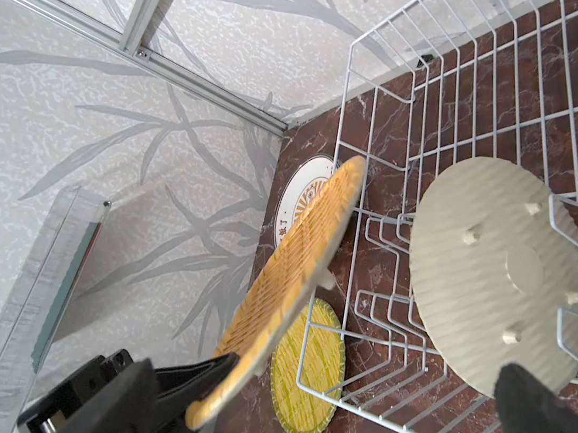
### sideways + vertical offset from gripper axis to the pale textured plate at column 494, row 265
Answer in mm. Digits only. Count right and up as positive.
129, -91

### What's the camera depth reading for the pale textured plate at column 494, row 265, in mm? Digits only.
270

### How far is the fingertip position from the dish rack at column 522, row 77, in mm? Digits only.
449

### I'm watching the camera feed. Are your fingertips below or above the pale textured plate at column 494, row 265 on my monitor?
below

